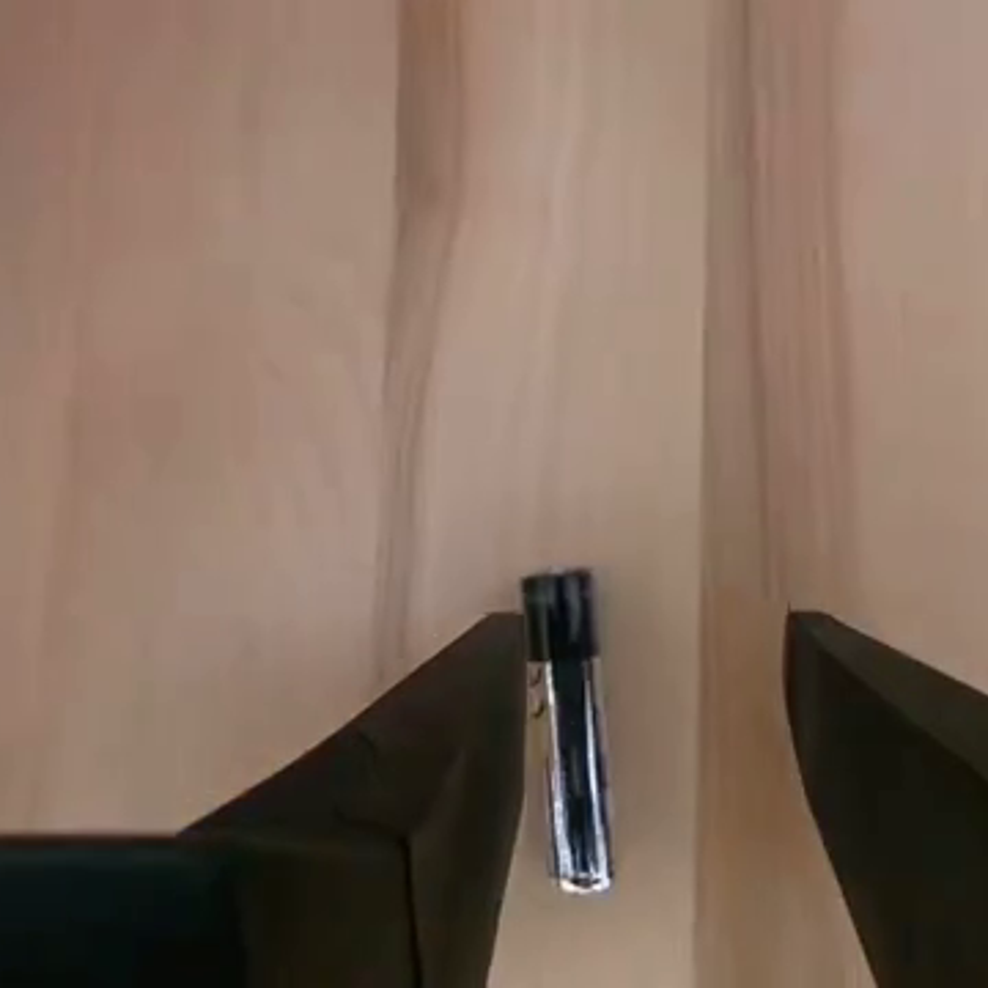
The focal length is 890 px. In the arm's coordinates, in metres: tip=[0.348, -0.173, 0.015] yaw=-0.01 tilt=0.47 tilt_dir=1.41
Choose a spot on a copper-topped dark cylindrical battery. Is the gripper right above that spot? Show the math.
Copper-topped dark cylindrical battery: at (555, 591)
Going straight down, the gripper lands at: (636, 651)
Offset right in the image ≈ -0.012 m
Offset up in the image ≈ 0.009 m
Image right, in the arm's axes = (cos(yaw), sin(yaw)) = (cos(-0.01), sin(-0.01)) = (1.000, -0.010)
Image up, in the arm's axes = (-sin(yaw), cos(yaw)) = (0.010, 1.000)
Move = offset right × image right + offset up × image up = -0.012 × (1.000, -0.010) + 0.009 × (0.010, 1.000) = (-0.012, 0.009) m
Goal = tip + move = (0.348, -0.173) + (-0.012, 0.009) = (0.336, -0.164) m
Distance to move = √((-0.012)² + 0.009²) = 0.015 m
Lined up (within 0.02 m)? 0.015 < 0.02, so yes
